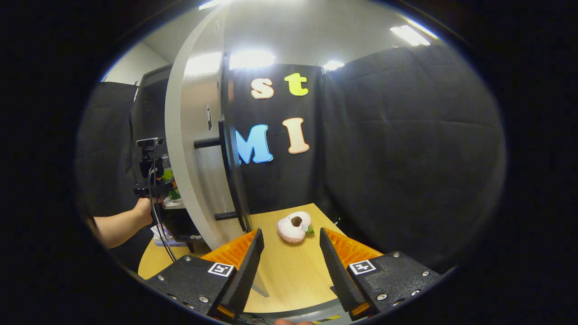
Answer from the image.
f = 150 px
Query: Any idea how far the point at [380, 249] is from the light wooden counter located at [289, 275]?
A) 787 millimeters B) 397 millimeters C) 1561 millimeters
Result: A
Query: Figure out the depth difference between the point at [390, 161] and the closer light wooden counter located at [289, 275]
A) 467 millimeters B) 305 millimeters
Result: B
Query: Camera-to-point at [328, 141] range?
A) 785 millimeters B) 1110 millimeters C) 1569 millimeters
Result: B
Query: Checking: how far is the point at [276, 169] from my camera right now?
A) 573 millimeters B) 1043 millimeters C) 1899 millimeters
Result: B
Query: What's the camera depth reading for the point at [223, 88]?
A) 188 millimeters B) 600 millimeters C) 336 millimeters
Result: C
Query: Compare the point at [317, 100] with the point at [380, 249]: which one is closer to the camera?
A) the point at [317, 100] B) the point at [380, 249]
Result: B
Query: How far from the camera would you say the point at [352, 99] is?
A) 1259 millimeters B) 886 millimeters C) 623 millimeters
Result: B
Query: From the point at [276, 169], how far is the point at [328, 141]?
A) 751 millimeters B) 313 millimeters C) 484 millimeters
Result: C
